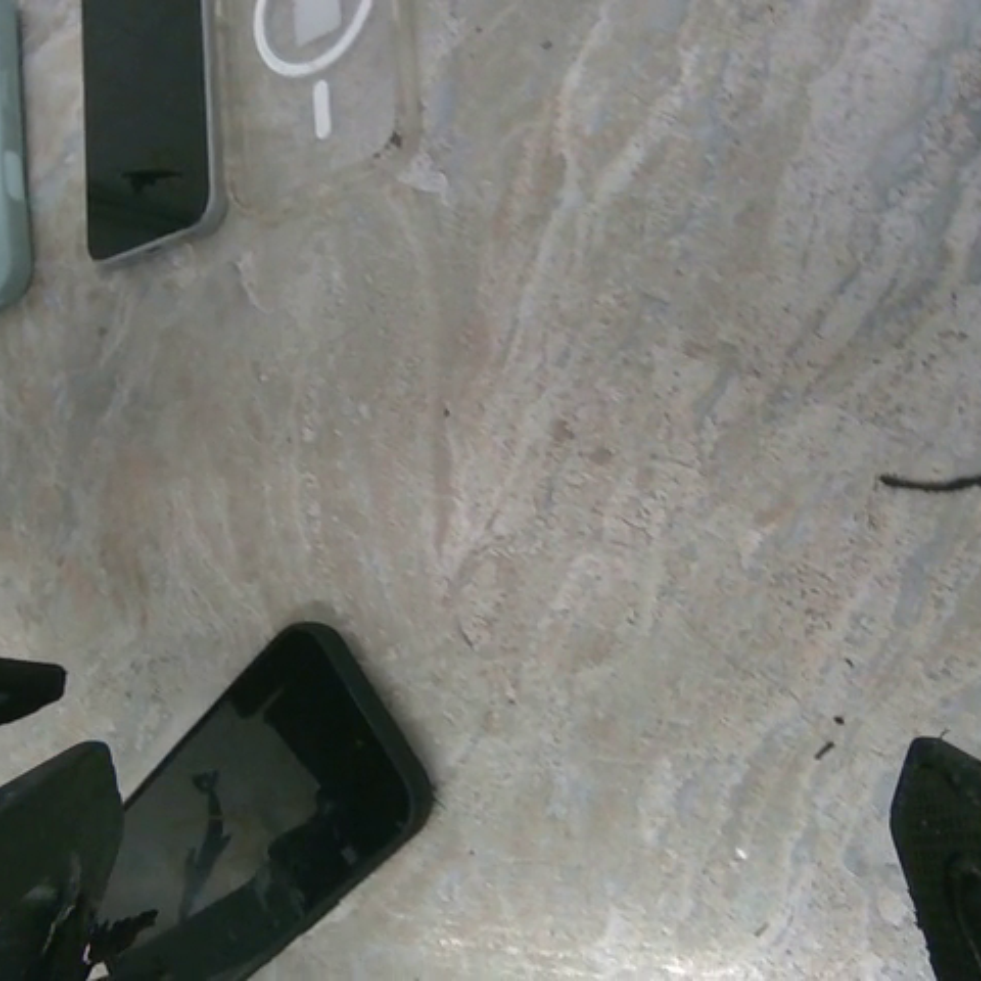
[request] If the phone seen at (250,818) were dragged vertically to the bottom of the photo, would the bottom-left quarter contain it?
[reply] yes
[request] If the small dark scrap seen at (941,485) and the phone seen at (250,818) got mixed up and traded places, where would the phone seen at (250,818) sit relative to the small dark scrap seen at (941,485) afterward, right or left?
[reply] right
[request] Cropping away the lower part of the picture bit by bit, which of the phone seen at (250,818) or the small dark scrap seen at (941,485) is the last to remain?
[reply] the small dark scrap
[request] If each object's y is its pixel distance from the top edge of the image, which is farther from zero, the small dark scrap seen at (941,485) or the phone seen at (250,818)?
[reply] the phone
